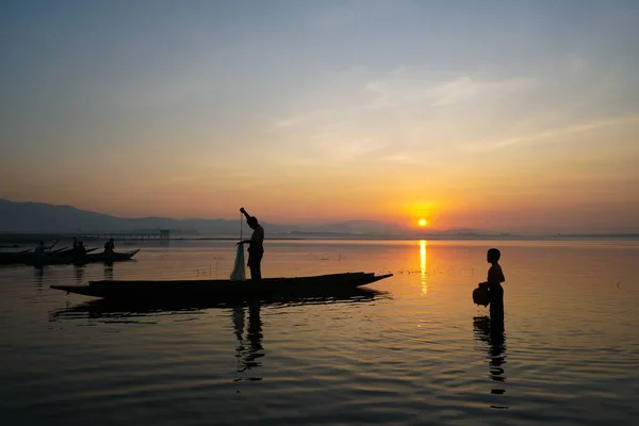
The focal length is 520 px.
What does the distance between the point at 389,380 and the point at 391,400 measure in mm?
1275

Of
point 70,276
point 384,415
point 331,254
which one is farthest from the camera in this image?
point 331,254

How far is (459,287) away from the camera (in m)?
29.3

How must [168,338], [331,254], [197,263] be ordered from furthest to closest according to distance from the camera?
1. [331,254]
2. [197,263]
3. [168,338]

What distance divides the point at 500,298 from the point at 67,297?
17917mm

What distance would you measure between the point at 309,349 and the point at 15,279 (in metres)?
25.9

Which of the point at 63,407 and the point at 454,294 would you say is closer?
the point at 63,407

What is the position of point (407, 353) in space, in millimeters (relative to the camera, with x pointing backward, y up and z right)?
(-12492, -3369, 2114)

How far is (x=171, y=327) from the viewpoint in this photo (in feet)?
52.1

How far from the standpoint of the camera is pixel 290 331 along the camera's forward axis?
15.4m

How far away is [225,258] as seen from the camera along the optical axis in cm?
6312

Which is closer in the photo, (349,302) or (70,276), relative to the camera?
(349,302)

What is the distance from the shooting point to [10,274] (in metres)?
35.3

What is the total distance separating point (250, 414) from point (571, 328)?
39.5 feet

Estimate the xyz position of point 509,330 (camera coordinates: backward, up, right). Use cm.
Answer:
(-1564, -354, 573)

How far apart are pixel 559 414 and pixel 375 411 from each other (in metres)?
2.89

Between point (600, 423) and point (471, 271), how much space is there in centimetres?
3517

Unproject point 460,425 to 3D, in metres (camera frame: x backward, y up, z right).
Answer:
(-7.60, -3.11, 2.07)

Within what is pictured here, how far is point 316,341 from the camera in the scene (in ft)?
45.7

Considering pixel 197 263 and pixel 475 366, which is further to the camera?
pixel 197 263

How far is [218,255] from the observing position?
72250 millimetres

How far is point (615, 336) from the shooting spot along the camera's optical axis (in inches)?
590

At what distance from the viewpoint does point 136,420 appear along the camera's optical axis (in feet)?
25.4
